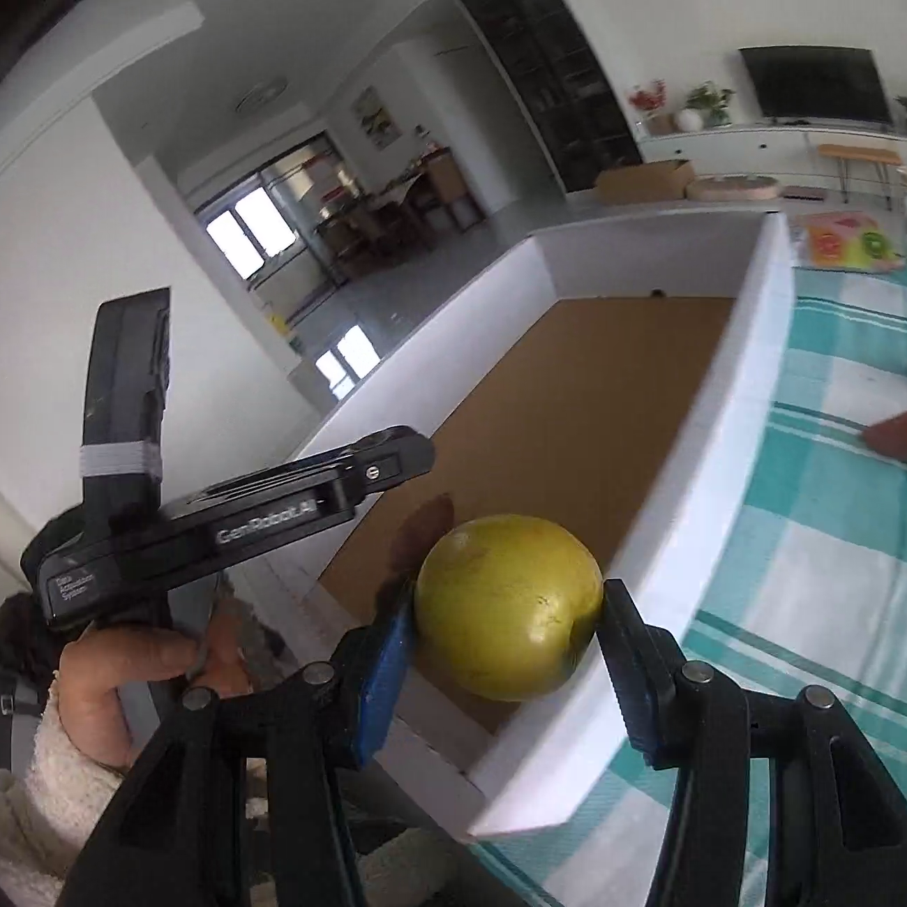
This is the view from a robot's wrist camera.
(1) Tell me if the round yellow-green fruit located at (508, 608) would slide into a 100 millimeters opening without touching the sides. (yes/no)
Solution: yes
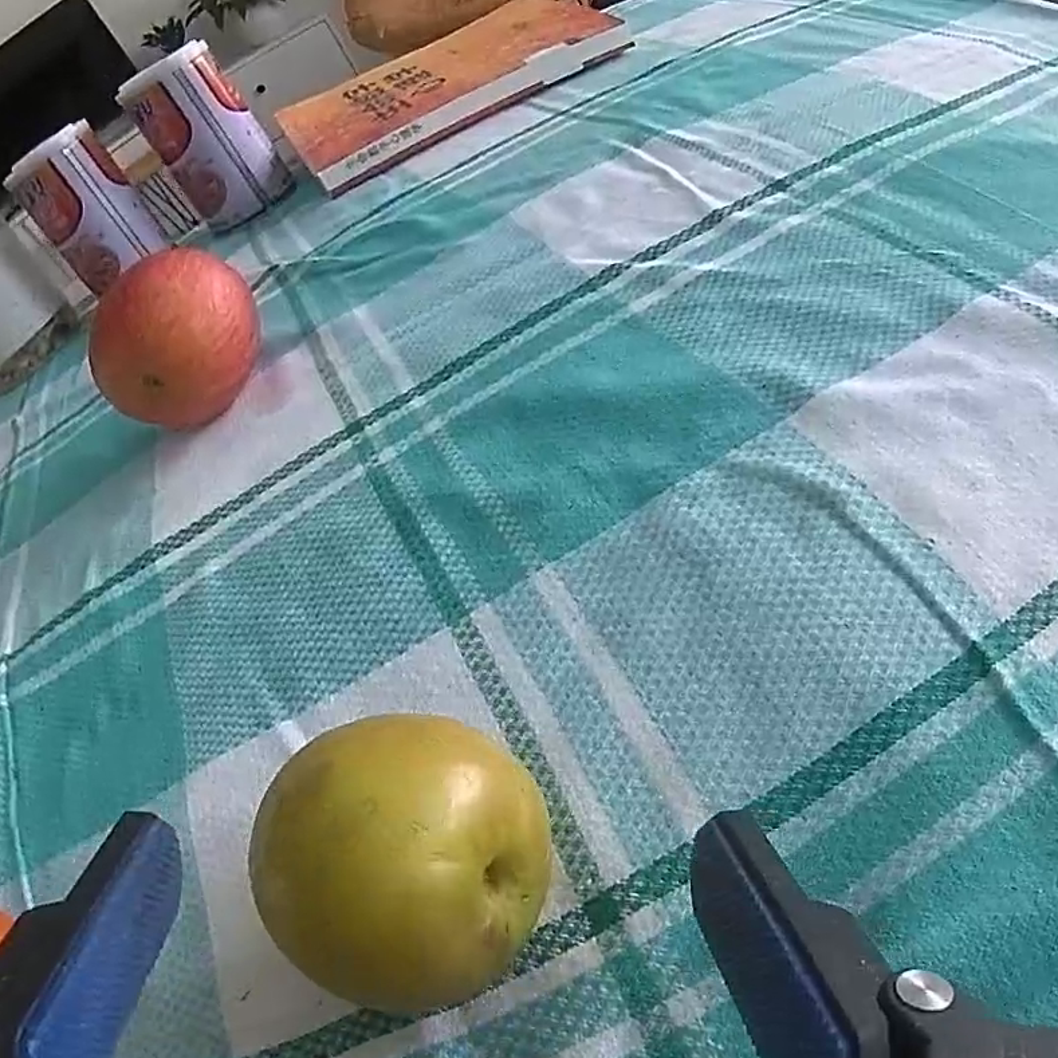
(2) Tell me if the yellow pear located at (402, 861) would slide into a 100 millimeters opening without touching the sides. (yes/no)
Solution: yes
